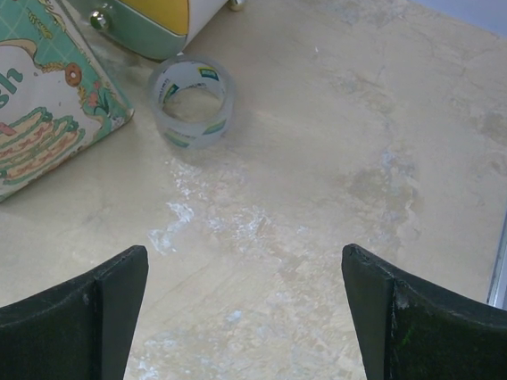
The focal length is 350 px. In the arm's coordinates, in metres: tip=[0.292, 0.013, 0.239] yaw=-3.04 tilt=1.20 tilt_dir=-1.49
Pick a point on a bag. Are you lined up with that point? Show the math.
Bag: pixel (37, 100)
Going straight down, the gripper lands at: (235, 295)
Error right in the image ≈ -0.163 m
Error up in the image ≈ 0.144 m
Image right, in the arm's axes = (cos(yaw), sin(yaw)) = (cos(-3.04), sin(-3.04)) = (-0.995, -0.101)
Image up, in the arm's axes = (-sin(yaw), cos(yaw)) = (0.101, -0.995)
Move = error right × image right + error up × image up = -0.163 × (-0.995, -0.101) + 0.144 × (0.101, -0.995) = (0.177, -0.127) m
New position = tip + move = (0.292, 0.013) + (0.177, -0.127) = (0.469, -0.114) m
Length of the move = √(0.177² + (-0.127)²) = 0.218 m
Lined up (within 0.02 m)? 0.218 ≥ 0.02, so no
